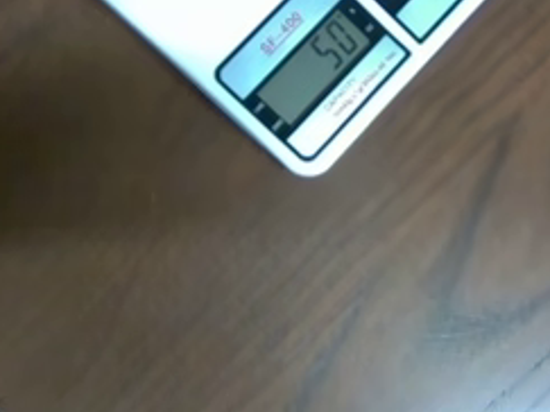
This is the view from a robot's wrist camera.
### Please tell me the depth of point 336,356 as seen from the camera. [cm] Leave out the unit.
31.9

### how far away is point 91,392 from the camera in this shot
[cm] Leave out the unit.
32.0

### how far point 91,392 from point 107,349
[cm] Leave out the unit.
1.9

